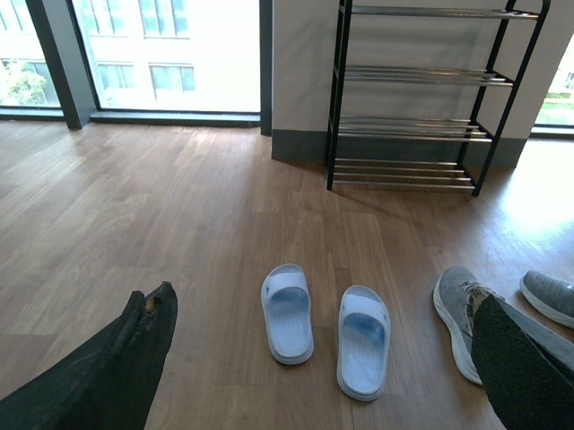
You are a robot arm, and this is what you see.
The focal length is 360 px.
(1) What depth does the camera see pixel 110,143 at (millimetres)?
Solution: 1515 mm
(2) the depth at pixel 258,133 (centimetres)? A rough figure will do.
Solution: 162 cm
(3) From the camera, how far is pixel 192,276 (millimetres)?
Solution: 824 mm
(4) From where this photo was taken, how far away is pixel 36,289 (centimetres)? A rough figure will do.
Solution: 78 cm
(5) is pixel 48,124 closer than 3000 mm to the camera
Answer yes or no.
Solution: yes
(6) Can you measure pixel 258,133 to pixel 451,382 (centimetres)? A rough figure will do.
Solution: 127 cm
